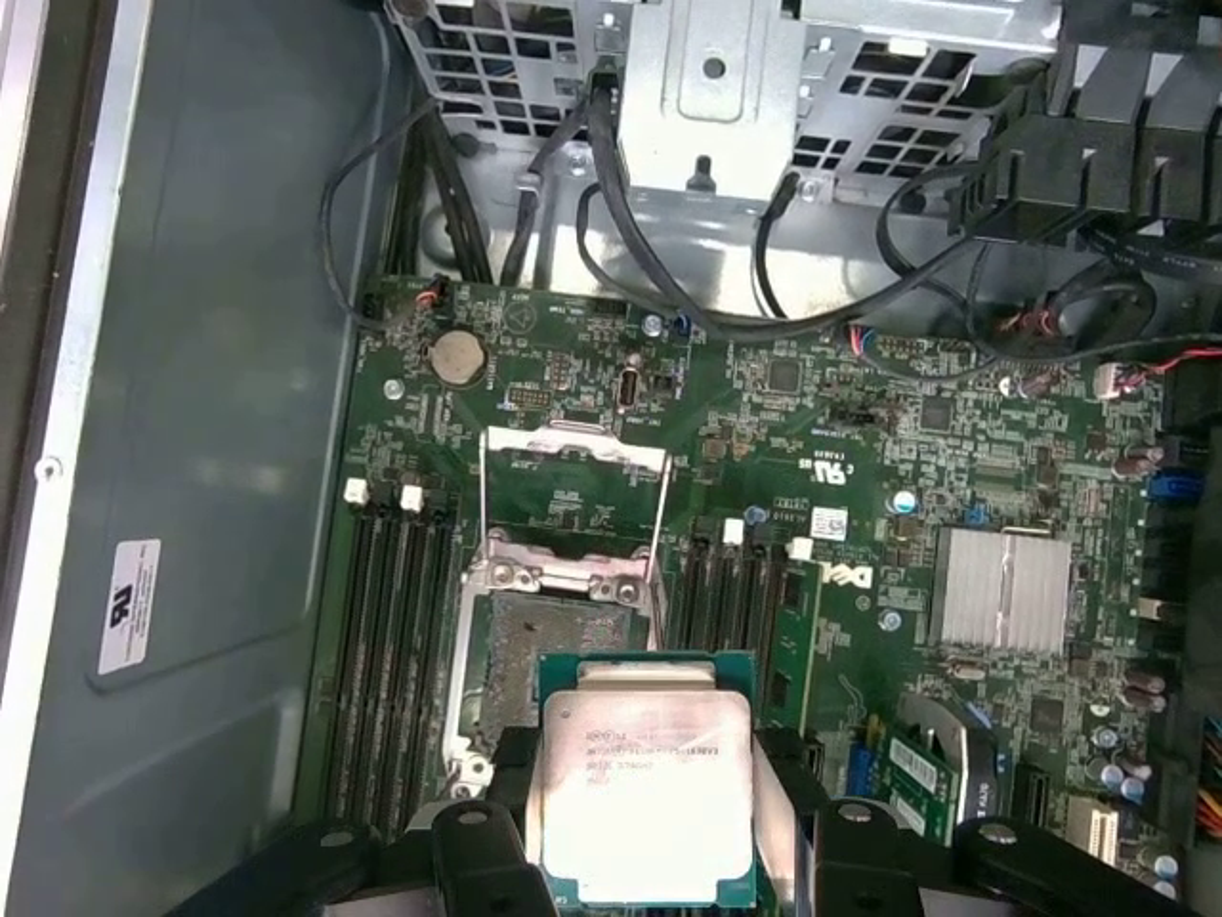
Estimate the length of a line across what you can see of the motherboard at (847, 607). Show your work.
Physical size: about 30.1 cm
Opposite edges: (328, 546), (1134, 642)
Size in pixels = sqrt((1134 - 328)^2 + (642 - 546)^2) = 812 px
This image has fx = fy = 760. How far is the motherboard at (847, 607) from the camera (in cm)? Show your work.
Depth = focal length * physical size / size in pixels = 760 * 30.1 / 812 = 28.2 cm
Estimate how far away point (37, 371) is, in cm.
13.9
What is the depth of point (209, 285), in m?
0.190
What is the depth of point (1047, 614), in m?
0.268
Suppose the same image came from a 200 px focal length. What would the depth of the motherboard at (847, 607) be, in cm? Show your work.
Depth = focal length * physical size / size in pixels = 200 * 30.1 / 812 = 7.4 cm
